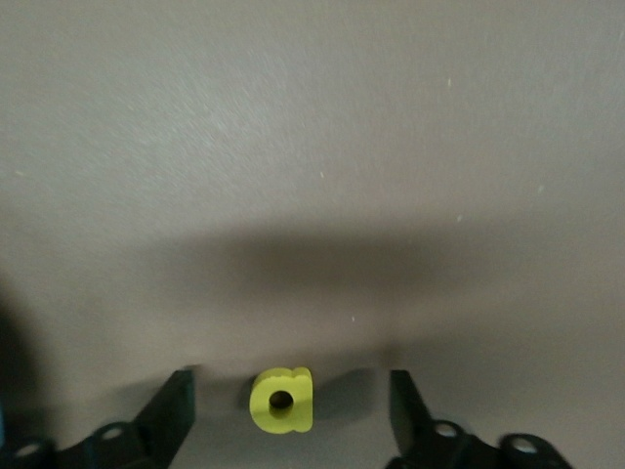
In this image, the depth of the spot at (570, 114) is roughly 6 in.
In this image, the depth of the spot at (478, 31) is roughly 6 in.
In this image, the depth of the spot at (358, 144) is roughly 6 in.
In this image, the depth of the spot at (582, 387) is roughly 7 in.
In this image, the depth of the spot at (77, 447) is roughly 4 in.
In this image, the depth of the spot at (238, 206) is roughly 6 in.
